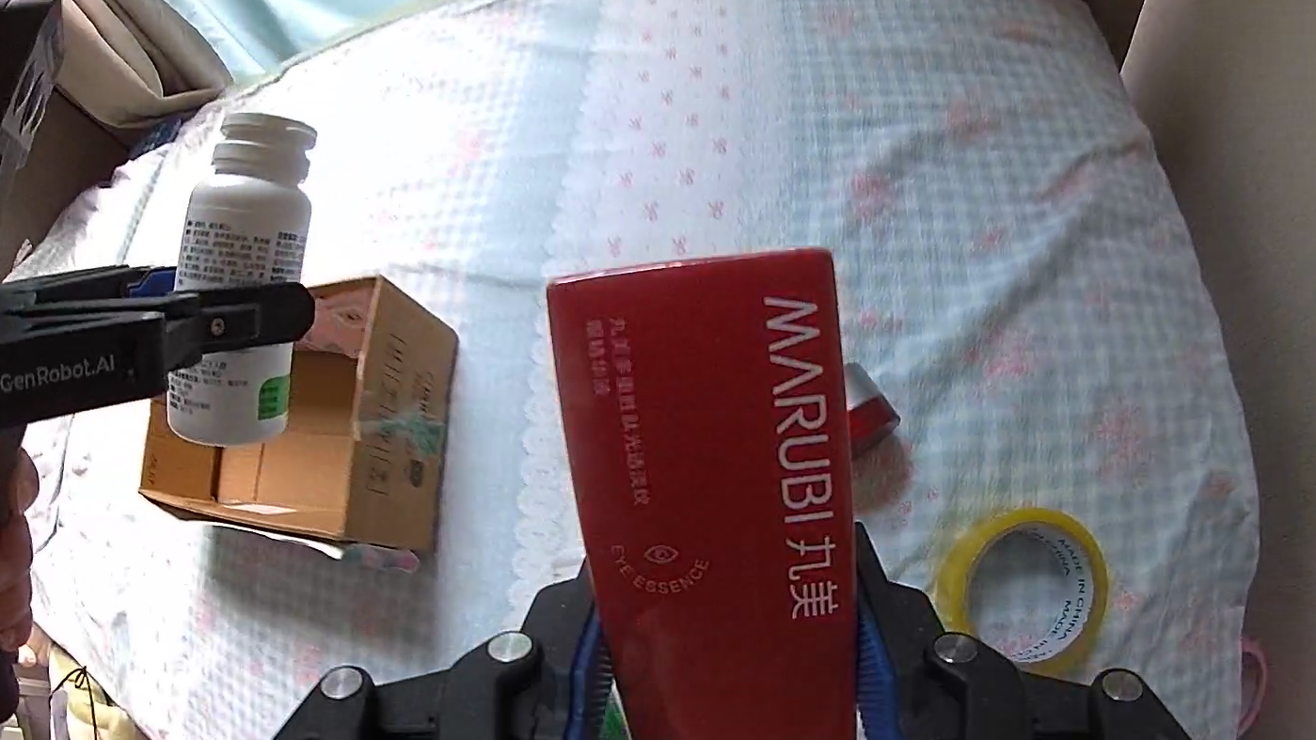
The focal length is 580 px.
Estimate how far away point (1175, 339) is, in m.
0.326
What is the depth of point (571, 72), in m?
0.472
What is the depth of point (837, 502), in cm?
8.2
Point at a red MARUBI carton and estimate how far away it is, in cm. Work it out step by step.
Pixel: (716, 520)
Endpoints: (585, 551), (854, 522)
Apparent size = √((854 - 585)² + (551 - 522)²) = 271 px
Physical size ≈ 4.1 cm
Distance = focal length × physical size / apparent size = 580 × 4.1 / 271 = 8.8 cm
